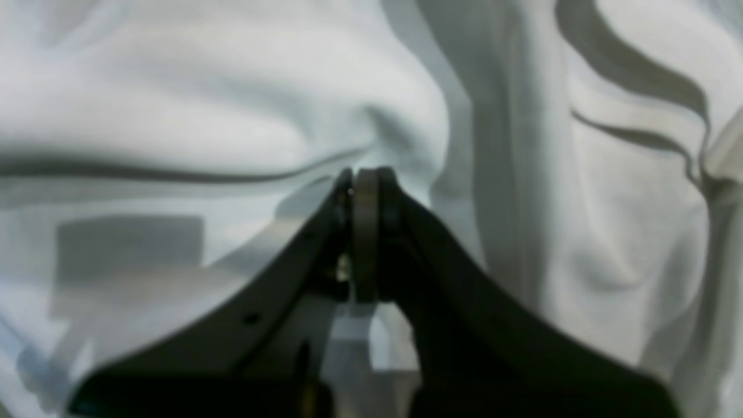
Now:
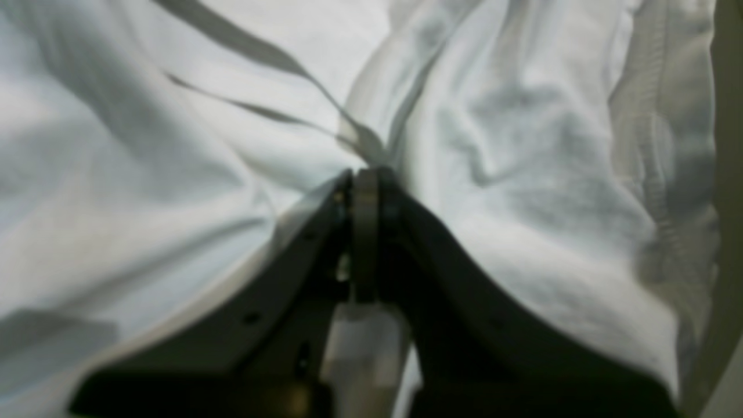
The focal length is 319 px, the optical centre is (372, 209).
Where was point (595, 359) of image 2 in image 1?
on the gripper
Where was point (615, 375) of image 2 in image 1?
on the gripper
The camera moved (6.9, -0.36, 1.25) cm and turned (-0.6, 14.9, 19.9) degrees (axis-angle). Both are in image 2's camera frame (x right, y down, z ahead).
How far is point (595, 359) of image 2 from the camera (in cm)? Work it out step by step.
Same point in image 1: it moves with the camera, so can't triangulate
Depth ≈ 5.2 cm
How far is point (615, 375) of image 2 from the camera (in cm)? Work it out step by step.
Same point in image 1: it moves with the camera, so can't triangulate
Depth ≈ 4.9 cm
